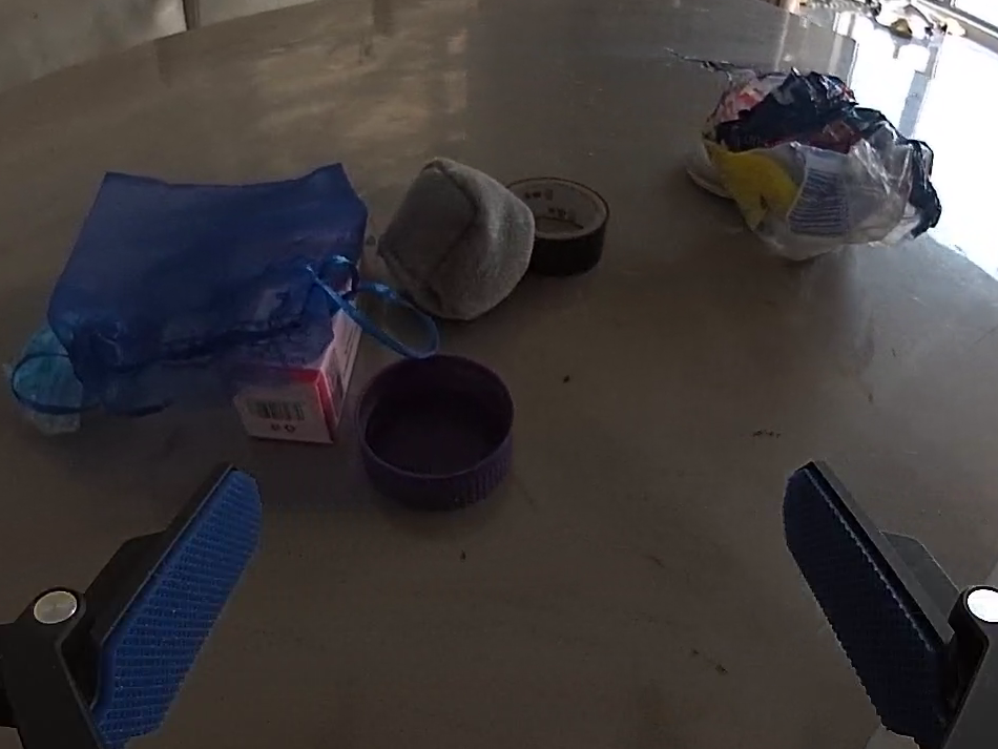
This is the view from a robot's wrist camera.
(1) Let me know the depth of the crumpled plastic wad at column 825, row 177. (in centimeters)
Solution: 23.1 cm
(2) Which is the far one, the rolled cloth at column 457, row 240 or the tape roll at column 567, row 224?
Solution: the tape roll
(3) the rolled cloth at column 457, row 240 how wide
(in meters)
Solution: 0.052 m
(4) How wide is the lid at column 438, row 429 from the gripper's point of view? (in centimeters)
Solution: 4.6 cm
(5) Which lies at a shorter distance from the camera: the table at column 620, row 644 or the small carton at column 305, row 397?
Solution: the table
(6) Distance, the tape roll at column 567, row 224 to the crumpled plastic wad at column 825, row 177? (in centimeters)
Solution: 11.0 cm
